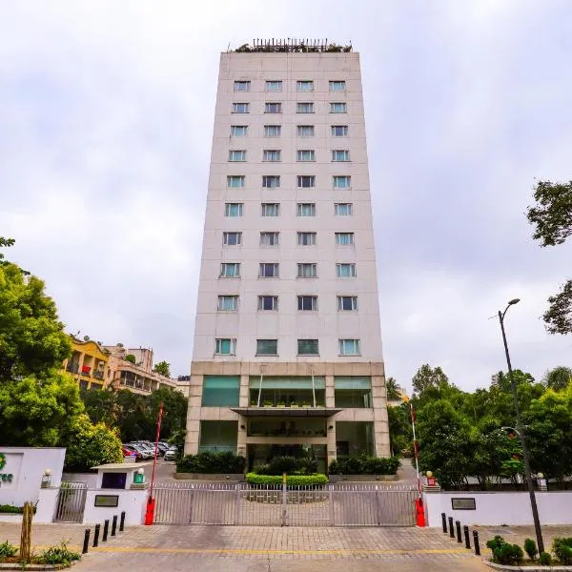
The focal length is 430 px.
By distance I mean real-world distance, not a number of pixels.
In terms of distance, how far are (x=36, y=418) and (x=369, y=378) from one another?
78.0 ft

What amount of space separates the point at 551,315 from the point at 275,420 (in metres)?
22.2

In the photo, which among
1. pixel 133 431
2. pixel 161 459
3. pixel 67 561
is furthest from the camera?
pixel 133 431

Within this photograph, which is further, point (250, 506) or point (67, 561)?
point (250, 506)

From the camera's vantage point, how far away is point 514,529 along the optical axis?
1708cm

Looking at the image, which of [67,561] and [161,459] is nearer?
[67,561]

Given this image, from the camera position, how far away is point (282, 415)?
32.1m

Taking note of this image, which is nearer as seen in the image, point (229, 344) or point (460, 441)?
point (460, 441)

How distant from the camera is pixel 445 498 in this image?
17703 millimetres

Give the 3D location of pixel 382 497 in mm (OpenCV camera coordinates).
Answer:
(5272, 11504, 23172)

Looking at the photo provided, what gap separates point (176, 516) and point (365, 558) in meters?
9.06

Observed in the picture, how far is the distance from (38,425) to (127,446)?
30.4m

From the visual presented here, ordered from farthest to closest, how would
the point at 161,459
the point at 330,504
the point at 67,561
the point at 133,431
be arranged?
the point at 133,431 > the point at 161,459 > the point at 330,504 > the point at 67,561

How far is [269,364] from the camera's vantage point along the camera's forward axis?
35.1 meters

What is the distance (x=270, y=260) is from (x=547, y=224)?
77.9 ft

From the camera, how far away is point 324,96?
44.2 m

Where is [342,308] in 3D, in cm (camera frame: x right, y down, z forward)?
(493, 195, 3694)

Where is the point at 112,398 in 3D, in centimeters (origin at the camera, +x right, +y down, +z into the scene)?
(-2206, 1428, 5422)

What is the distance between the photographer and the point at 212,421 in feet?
112

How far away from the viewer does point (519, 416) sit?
15.7m

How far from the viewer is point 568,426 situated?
20.6m

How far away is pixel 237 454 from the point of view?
1288 inches

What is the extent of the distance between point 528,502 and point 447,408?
16.4ft
